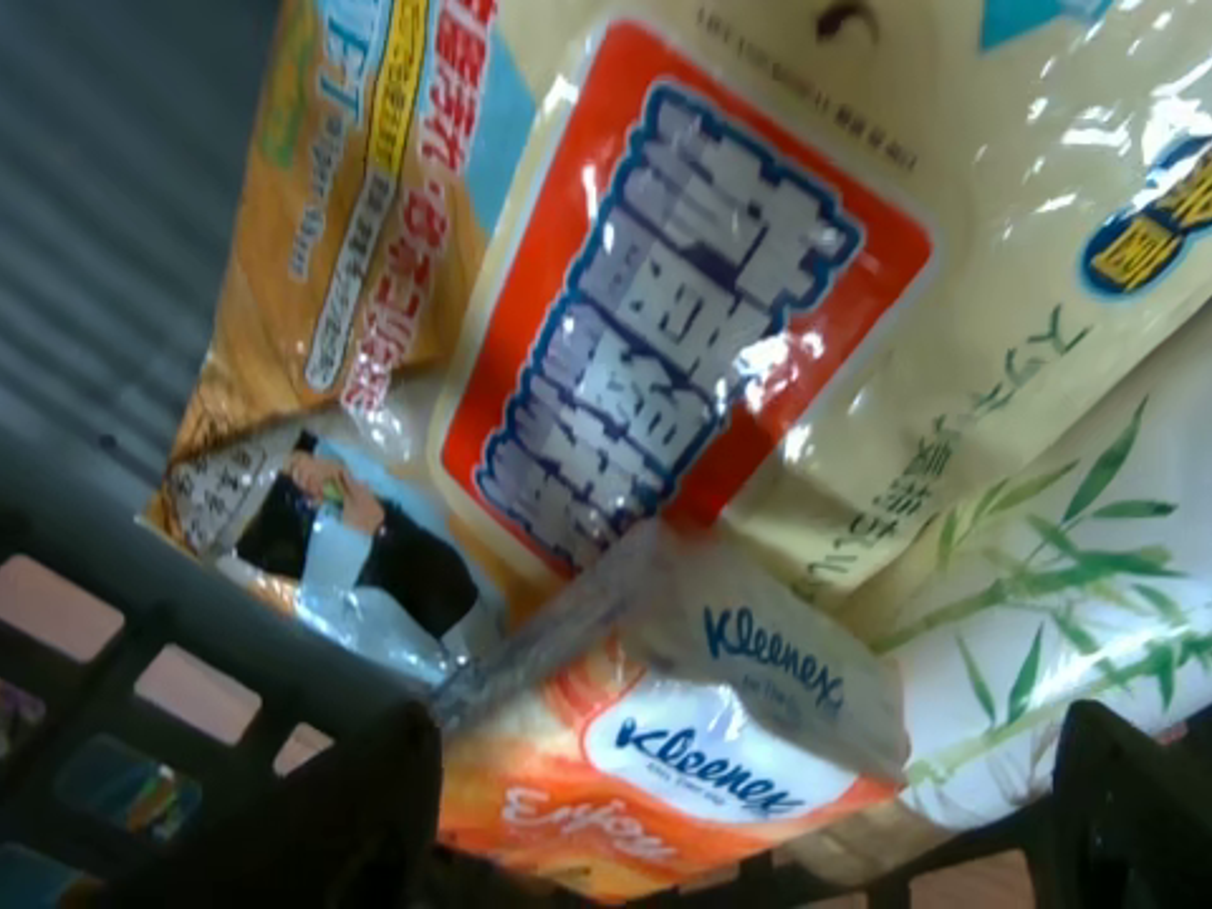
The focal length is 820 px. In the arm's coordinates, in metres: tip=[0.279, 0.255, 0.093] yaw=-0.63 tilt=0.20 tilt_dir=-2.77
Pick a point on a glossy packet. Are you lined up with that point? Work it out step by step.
Glossy packet: at (672, 728)
Spot straight below the gripper: (731, 678)
Offset right in the image ≈ -0.007 m
Offset up in the image ≈ -0.007 m
Image right, in the arm's axes = (cos(yaw), sin(yaw)) = (cos(-0.63), sin(-0.63)) = (0.808, -0.589)
Image up, in the arm's axes = (-sin(yaw), cos(yaw)) = (0.589, 0.808)
Move = offset right × image right + offset up × image up = -0.007 × (0.808, -0.589) + (-0.007) × (0.589, 0.808) = (-0.010, -0.002) m
Target = tip + move = (0.279, 0.255) + (-0.010, -0.002) = (0.269, 0.253) m
Length of the move = √((-0.010)² + (-0.002)²) = 0.010 m
Lined up (within 0.02 m)? 0.010 < 0.02, so yes
